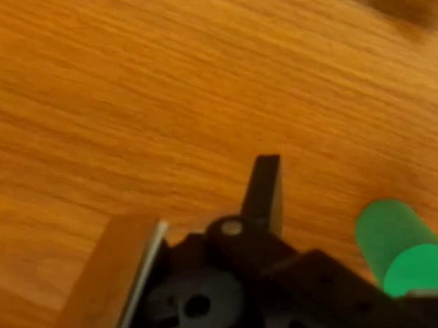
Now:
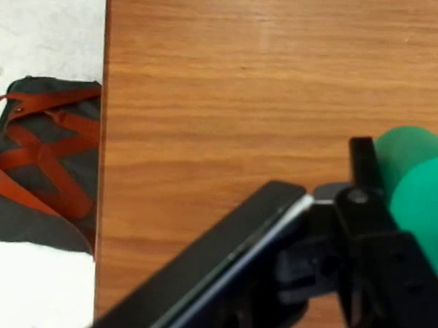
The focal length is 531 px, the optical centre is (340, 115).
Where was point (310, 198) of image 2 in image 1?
on the gripper
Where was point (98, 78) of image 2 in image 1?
out of view
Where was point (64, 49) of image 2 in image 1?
out of view
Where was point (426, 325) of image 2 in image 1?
on the gripper
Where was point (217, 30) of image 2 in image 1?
out of view
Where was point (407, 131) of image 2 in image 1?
moved
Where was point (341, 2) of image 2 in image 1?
out of view
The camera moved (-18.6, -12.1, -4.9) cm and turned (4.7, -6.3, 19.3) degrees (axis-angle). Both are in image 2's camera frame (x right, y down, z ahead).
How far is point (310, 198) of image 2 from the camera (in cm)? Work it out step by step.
Same point in image 1: it moves with the camera, so can't triangulate
Depth ≈ 12.1 cm
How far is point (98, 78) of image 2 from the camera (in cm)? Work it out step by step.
Same point in image 1: out of view, so can't triangulate
Depth ≈ 106.4 cm
